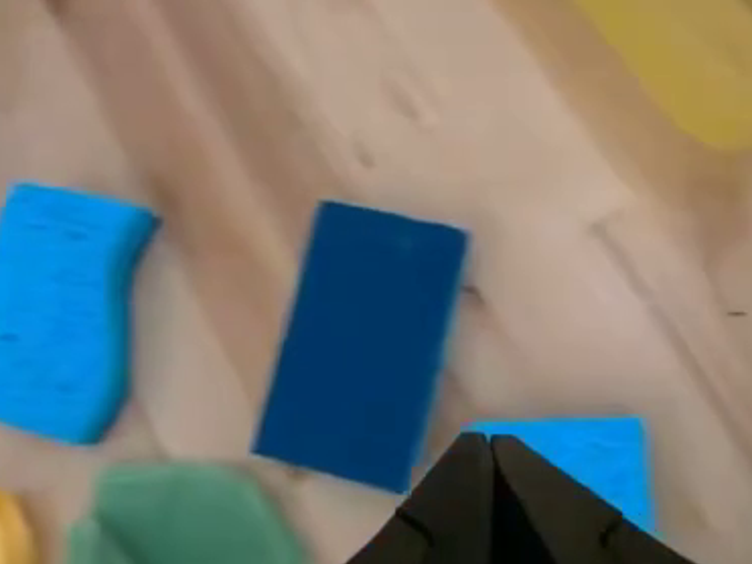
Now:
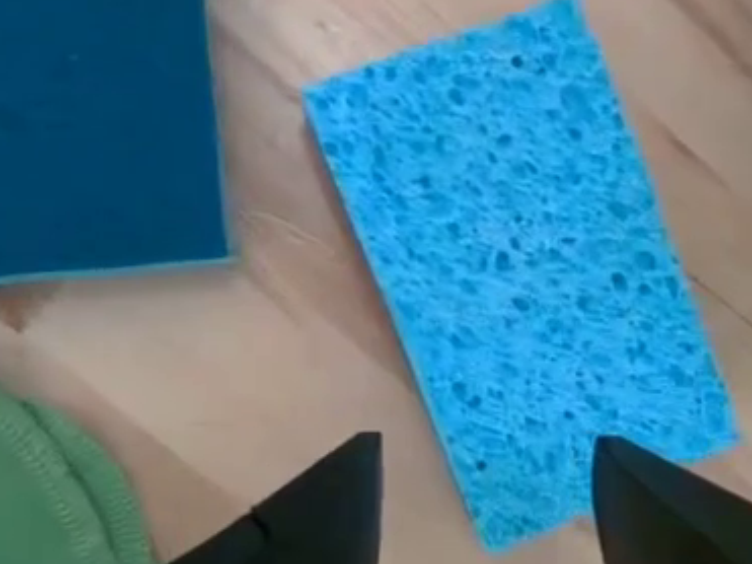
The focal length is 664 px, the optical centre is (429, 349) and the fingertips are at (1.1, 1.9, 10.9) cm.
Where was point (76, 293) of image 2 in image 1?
[326, 479]
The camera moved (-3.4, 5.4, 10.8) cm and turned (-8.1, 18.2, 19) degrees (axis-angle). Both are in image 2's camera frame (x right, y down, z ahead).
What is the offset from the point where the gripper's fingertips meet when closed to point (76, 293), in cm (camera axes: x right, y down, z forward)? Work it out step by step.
Match in image 1: (326, 479)
Lens distortion: small
Without the rotation = (326, 479) rotated by (8.1, -18.2, -19) degrees = (138, 457)
Parallax in y = 457 - 293 = 164 px
Pixels from centre = 457 - 349 = 108 px
Depth = (focal length * move down - pixels from centre * move ahead) / parallax = (664 * 5.4 - 108 * 10.8) / 164 = (3585.6 - 1166.4) / 164 = 2419.2 / 164 = 14.8 cm
Right of the camera = (x - centre x) * depth / focal length = (76 - 429) * 14.8 / 664 = -7.9 cm
Down from the camera = (y - centre y) * depth / focal length = (293 - 349) * 14.8 / 664 = -1.2 cm
From the fingertips = (right, down, depth) - fingertips = (-7.9, -1.2, 14.8) - (1.1, 1.9, 10.9) = (-9.0, -3.1, 3.9) cm
Would closing now pinch that exact spot? no
